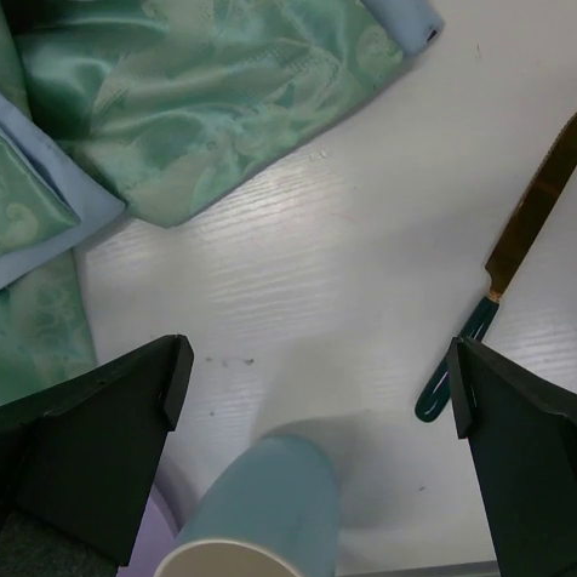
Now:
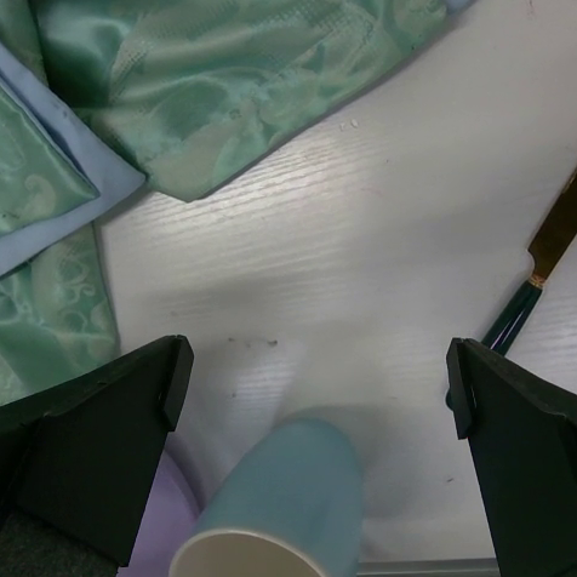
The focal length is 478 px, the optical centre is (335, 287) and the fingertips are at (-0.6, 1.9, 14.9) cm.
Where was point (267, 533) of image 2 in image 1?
[249, 542]
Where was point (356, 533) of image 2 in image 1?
[334, 543]
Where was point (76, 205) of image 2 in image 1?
[58, 232]
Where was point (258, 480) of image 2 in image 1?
[239, 493]
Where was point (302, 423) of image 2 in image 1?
[280, 438]
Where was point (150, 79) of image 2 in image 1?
[130, 114]
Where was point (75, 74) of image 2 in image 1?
[58, 108]
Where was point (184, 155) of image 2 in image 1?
[163, 184]
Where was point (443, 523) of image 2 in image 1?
[417, 531]
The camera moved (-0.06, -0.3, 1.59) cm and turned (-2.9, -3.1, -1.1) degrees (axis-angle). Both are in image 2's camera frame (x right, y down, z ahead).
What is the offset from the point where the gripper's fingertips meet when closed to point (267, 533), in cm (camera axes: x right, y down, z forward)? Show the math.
In image 1: (249, 542)
Lens distortion: small
With the camera's turn undone = (249, 542) rotated by (2.9, 3.1, 1.1) degrees = (273, 508)
Parallax in y = 508 - 533 = -25 px
Pixels from centre = 508 - 287 = 221 px
Depth = (focal length * move down - pixels from centre * move ahead) / parallax = (478 * (-0.3) - 221 * 1.59) / (-25) = (-143.4 - 351.39) / (-25) = -494.79 / (-25) = 19.8 cm
Right of the camera = (x - centre x) * depth / focal length = (267 - 335) * 19.8 / 478 = -2.8 cm
Down from the camera = (y - centre y) * depth / focal length = (533 - 287) * 19.8 / 478 = 10.2 cm
Offset = (right, down, depth) - fingertips = (-2.8, 10.2, 19.8) - (-0.6, 1.9, 14.9) = (-2.2, 8.3, 4.9) cm
Between the fingers? no
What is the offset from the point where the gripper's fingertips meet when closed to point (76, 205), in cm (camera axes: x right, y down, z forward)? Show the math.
In image 1: (58, 232)
Lens distortion: small, but the shift is too small to rely on once the turn is undone
Depth: about 26.4 cm
Right of the camera: about -14.5 cm
Down from the camera: about -4.6 cm
Offset = (right, down, depth) - fingertips = (-14.5, -4.6, 26.4) - (-0.6, 1.9, 14.9) = (-13.9, -6.5, 11.5) cm
Between the fingers? no
